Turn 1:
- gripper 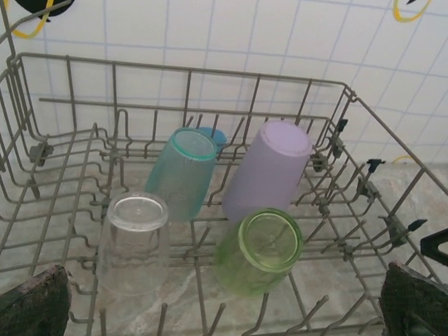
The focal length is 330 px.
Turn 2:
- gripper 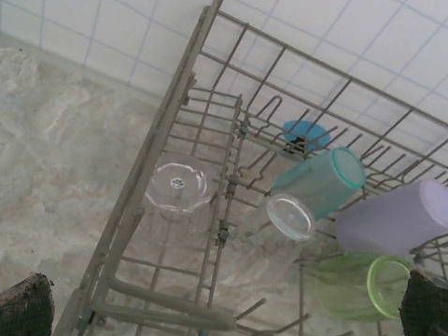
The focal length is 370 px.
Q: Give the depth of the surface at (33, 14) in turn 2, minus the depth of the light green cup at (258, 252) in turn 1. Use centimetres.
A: 21.7 centimetres
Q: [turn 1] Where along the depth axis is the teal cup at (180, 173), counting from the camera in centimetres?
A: 35.8 centimetres
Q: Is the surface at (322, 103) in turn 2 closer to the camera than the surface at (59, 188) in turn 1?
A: no
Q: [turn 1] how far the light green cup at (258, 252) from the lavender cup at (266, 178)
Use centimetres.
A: 8.4 centimetres
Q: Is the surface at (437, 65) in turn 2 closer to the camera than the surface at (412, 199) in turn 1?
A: yes
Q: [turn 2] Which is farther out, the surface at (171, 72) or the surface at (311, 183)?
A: the surface at (171, 72)
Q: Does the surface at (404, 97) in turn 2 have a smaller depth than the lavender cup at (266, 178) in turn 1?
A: no
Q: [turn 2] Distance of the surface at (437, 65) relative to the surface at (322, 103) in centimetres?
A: 16.5 centimetres
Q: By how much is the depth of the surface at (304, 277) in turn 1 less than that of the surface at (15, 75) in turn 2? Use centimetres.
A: 7.4 centimetres
